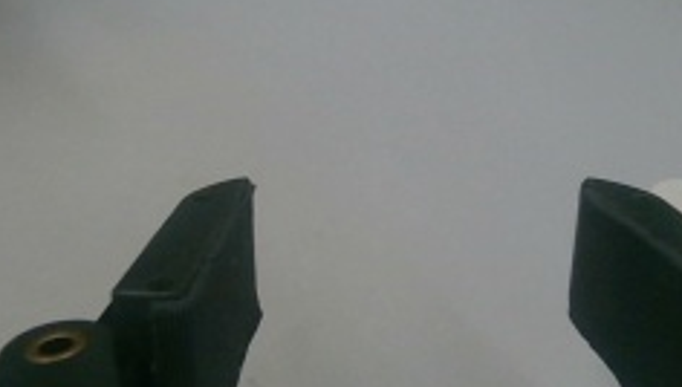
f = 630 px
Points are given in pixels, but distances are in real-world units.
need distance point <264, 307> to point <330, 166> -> approx. 81 millimeters
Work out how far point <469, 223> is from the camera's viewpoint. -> approx. 258 millimeters
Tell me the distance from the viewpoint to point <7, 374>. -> approx. 61 millimeters
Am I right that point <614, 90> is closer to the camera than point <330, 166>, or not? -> no
